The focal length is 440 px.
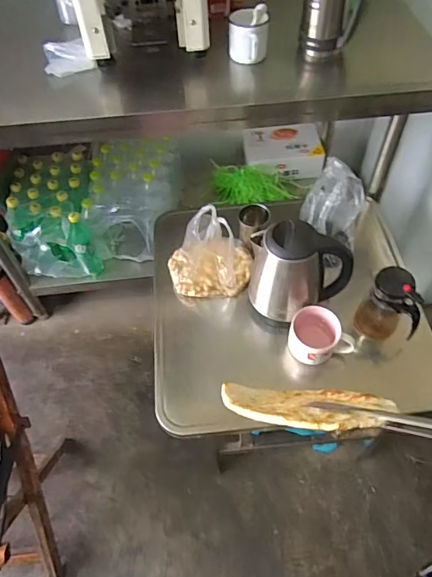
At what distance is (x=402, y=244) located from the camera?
56.83 inches

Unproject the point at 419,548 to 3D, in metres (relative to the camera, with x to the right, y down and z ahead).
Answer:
(0.519, 0.664, 1.119)

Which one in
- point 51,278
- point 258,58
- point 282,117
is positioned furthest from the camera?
point 51,278

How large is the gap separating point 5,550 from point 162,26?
1155 mm

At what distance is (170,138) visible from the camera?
1413 mm

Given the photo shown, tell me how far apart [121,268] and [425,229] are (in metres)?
0.964

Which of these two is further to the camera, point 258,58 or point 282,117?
point 282,117

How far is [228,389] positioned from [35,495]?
2.235 feet

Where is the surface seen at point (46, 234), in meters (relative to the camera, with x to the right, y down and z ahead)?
(-0.503, -0.160, 1.299)

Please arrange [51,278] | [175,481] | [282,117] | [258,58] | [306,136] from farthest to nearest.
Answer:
1. [306,136]
2. [51,278]
3. [175,481]
4. [282,117]
5. [258,58]

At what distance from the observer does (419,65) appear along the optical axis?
3.123 feet

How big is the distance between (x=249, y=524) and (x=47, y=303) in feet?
3.082

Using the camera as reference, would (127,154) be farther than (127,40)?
Yes

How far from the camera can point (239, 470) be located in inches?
48.26

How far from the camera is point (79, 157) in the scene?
1412 mm

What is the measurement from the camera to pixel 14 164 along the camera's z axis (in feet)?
4.495

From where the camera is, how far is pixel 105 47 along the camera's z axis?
89.3 centimetres

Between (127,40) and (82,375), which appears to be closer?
(127,40)

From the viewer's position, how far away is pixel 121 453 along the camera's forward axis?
4.081 feet

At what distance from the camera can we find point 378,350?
990 millimetres

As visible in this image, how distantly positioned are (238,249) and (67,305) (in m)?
0.764

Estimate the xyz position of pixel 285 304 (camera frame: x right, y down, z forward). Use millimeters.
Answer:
(147, 34, 927)

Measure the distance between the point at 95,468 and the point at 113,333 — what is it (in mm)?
452
